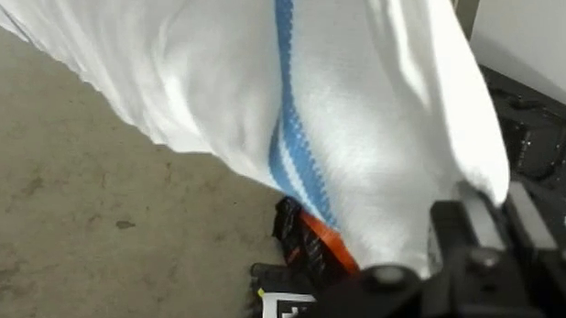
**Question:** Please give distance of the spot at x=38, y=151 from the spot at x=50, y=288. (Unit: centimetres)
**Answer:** 40.2 centimetres.

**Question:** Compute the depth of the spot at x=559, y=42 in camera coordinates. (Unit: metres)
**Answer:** 1.795 metres.

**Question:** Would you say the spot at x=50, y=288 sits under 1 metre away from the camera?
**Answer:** No.

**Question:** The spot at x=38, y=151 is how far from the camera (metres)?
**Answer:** 1.685 metres.

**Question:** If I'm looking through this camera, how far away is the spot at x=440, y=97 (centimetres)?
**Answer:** 15.1 centimetres.

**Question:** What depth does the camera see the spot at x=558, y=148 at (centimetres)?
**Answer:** 165.6 centimetres.

